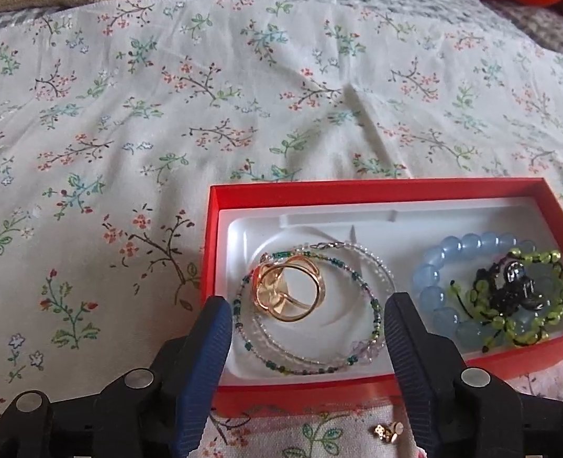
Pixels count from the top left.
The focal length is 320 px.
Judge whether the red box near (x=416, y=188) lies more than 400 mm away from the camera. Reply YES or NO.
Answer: NO
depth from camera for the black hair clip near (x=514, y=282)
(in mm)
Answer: 144 mm
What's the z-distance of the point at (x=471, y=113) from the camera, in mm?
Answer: 345 mm
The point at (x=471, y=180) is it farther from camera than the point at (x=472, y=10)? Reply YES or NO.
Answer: NO
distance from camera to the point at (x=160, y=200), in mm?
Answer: 233 mm
